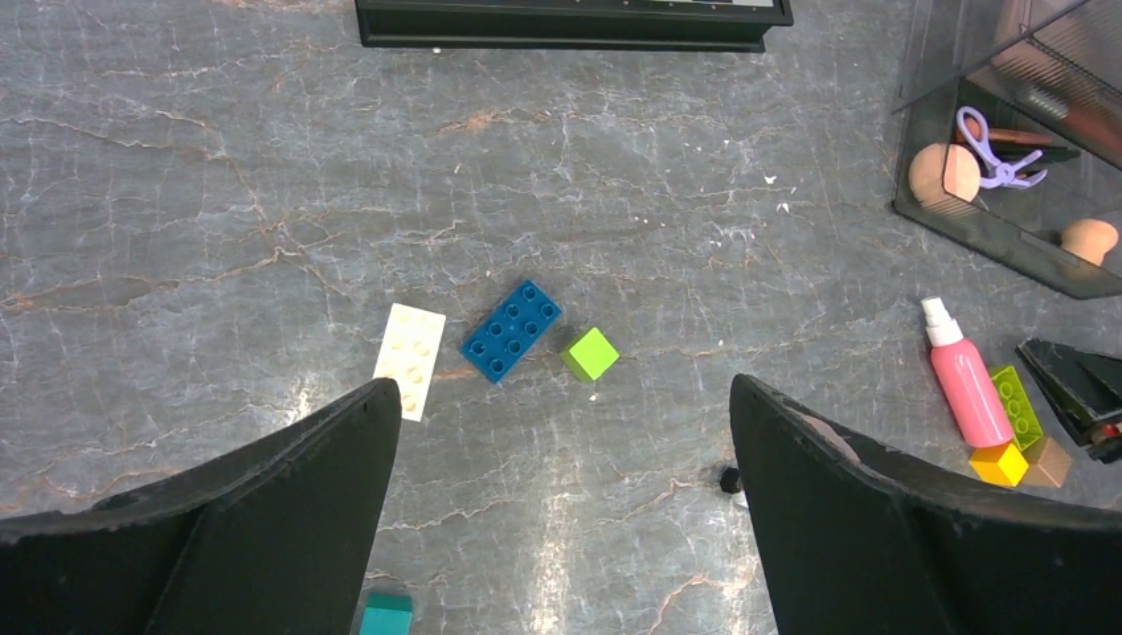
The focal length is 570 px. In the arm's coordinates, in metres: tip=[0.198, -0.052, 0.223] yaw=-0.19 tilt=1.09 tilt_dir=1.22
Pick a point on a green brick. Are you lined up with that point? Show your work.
Green brick: pixel (590, 356)
Going straight down, the gripper lands at: (462, 412)
Offset right in the image ≈ 0.075 m
Offset up in the image ≈ 0.034 m
Image right, in the arm's axes = (cos(yaw), sin(yaw)) = (cos(-0.19), sin(-0.19)) = (0.982, -0.189)
Image up, in the arm's axes = (-sin(yaw), cos(yaw)) = (0.189, 0.982)
Move = offset right × image right + offset up × image up = 0.075 × (0.982, -0.189) + 0.034 × (0.189, 0.982) = (0.080, 0.019) m
Goal = tip + move = (0.198, -0.052) + (0.080, 0.019) = (0.278, -0.033) m
Length of the move = √(0.080² + 0.019²) = 0.082 m
Lined up (within 0.02 m)? 0.082 ≥ 0.02, so no
